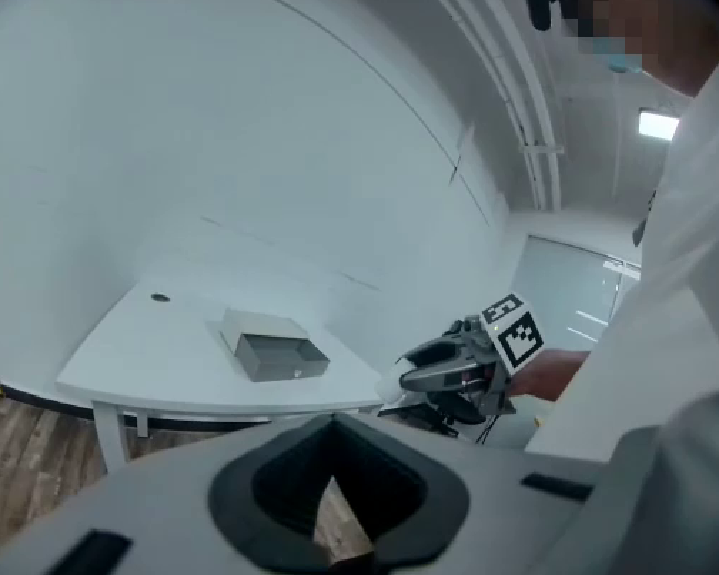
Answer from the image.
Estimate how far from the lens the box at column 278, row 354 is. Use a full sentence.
The photo places the box at column 278, row 354 at a depth of 577mm.

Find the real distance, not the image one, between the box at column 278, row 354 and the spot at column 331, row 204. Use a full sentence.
The real-world distance between the box at column 278, row 354 and the spot at column 331, row 204 is approximately 714mm.

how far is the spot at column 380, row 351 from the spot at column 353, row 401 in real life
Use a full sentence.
The straight-line distance between the spot at column 353, row 401 and the spot at column 380, row 351 is 1005mm.

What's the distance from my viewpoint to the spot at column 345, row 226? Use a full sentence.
In camera coordinates, the spot at column 345, row 226 has a depth of 1051mm.

